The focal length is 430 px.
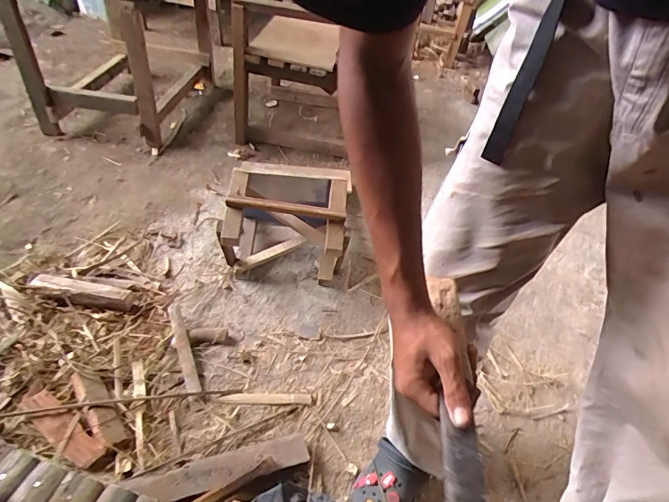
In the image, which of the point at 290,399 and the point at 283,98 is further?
the point at 283,98

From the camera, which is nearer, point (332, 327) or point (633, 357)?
point (633, 357)

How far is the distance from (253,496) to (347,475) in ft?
0.617

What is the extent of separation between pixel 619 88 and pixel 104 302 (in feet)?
3.587

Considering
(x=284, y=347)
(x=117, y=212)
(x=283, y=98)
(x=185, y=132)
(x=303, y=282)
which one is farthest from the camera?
(x=283, y=98)

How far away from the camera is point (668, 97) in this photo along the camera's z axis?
354 mm

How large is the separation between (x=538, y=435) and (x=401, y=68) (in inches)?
34.69

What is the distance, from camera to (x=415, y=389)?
412 millimetres

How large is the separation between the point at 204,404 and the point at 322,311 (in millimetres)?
373

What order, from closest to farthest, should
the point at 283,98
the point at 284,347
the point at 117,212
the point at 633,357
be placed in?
the point at 633,357 < the point at 284,347 < the point at 117,212 < the point at 283,98

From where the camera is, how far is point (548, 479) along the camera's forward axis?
0.873m

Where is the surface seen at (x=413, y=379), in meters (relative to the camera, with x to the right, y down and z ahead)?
(0.076, 0.123, 0.412)

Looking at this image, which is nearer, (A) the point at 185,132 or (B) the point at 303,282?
(B) the point at 303,282

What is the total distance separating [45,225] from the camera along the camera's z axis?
1314mm

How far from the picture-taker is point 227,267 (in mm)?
1246

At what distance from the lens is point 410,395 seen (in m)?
0.413

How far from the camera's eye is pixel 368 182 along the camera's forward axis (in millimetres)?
424

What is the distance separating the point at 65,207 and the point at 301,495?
1.181 m

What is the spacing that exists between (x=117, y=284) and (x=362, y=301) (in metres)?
0.649

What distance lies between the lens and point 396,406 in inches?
28.07

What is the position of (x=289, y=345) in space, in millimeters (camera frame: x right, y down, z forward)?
(-110, 233, 1053)

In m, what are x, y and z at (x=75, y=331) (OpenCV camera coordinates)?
(-0.615, 0.192, 1.019)

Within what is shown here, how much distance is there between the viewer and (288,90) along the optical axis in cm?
214.4
